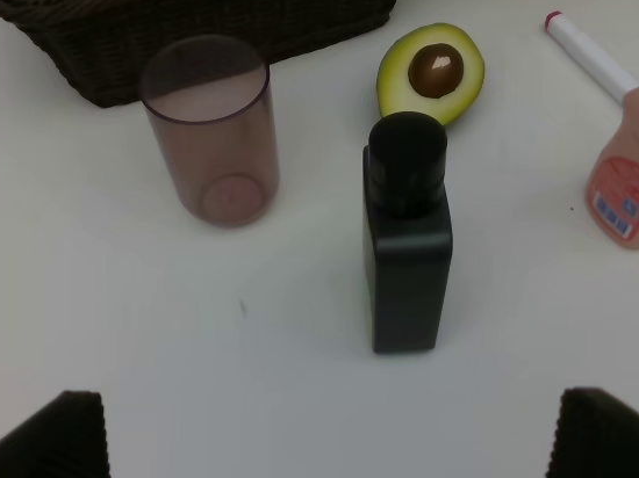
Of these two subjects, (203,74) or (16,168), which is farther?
(16,168)

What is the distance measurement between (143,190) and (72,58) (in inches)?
3.68

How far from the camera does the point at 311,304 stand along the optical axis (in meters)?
0.401

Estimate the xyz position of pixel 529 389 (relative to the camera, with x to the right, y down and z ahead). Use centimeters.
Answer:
(10.9, 7.8, 36.9)

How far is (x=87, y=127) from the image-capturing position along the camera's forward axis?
1.599 feet

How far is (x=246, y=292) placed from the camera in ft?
1.332

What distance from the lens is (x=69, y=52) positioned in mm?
440

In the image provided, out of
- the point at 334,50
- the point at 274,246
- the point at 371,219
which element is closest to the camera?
the point at 371,219

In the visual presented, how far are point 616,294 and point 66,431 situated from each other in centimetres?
36.4

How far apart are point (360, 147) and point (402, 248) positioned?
0.191m

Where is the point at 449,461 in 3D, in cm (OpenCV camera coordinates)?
(6.3, 10.9, 34.7)

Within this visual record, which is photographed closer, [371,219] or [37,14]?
[371,219]

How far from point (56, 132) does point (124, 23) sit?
97 millimetres

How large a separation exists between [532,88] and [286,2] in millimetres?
184

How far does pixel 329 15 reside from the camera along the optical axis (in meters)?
0.507

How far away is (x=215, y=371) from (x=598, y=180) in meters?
0.247

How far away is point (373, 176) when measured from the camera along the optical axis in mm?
290

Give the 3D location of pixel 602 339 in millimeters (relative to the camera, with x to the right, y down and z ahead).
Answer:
(153, 54, 387)

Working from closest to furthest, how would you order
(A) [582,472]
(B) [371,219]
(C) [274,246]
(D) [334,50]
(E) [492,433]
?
(A) [582,472], (B) [371,219], (E) [492,433], (C) [274,246], (D) [334,50]

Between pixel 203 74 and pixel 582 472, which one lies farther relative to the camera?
pixel 203 74

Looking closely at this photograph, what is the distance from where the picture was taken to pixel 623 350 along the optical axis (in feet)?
1.255

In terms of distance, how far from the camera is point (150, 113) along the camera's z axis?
0.349m

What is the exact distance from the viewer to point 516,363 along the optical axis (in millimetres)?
378
